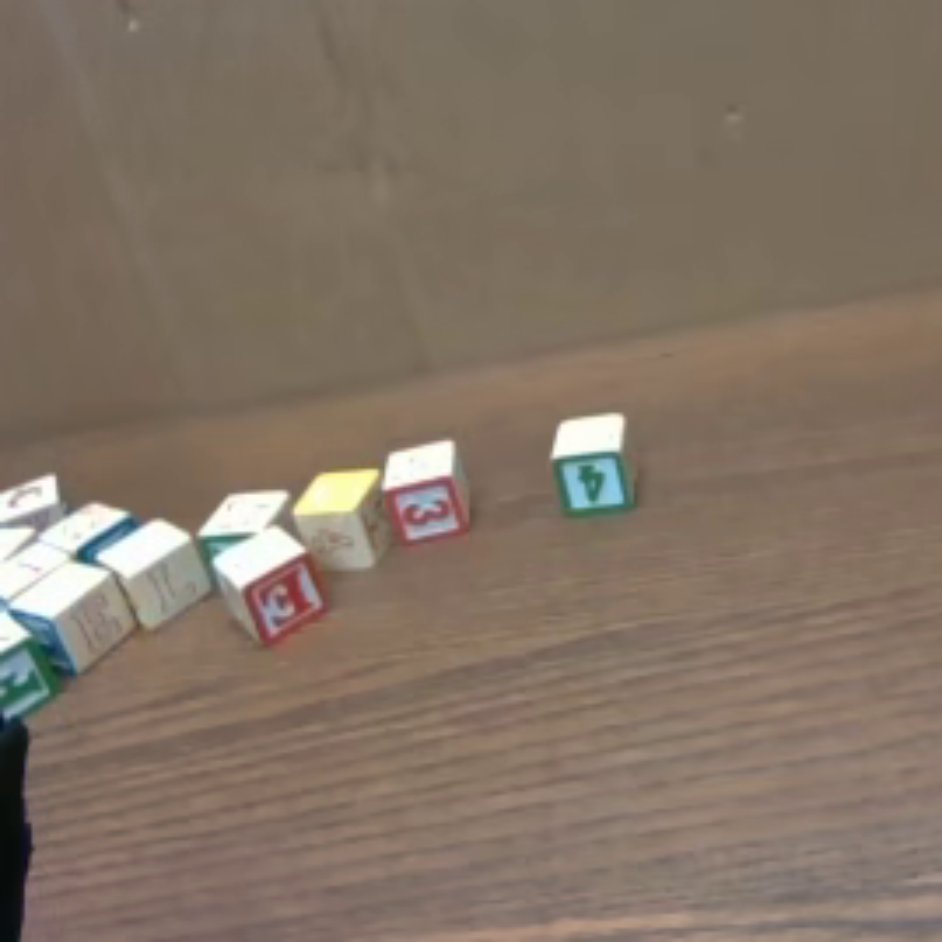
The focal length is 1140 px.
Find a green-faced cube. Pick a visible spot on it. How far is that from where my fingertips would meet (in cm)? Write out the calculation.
Where the fingertips would meet: at (624, 766), depth ≈ 9.5 cm
Green-faced cube: at (593, 478), depth ≈ 47.7 cm
Ahead = object depth - fingertip depth = 47.7 - 9.5 = 38.2 cm
Right of the fingertips ≈ -1.4 cm
Down from the fingertips ≈ 1.9 cm
Total distance = sqrt(ahead^2 + right^2 + down^2) = sqrt(38.2^2 + (-1.4)^2 + 1.9^2) = 38.3 cm
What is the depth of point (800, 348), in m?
0.589
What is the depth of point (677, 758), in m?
0.349
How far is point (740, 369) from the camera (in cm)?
57.7
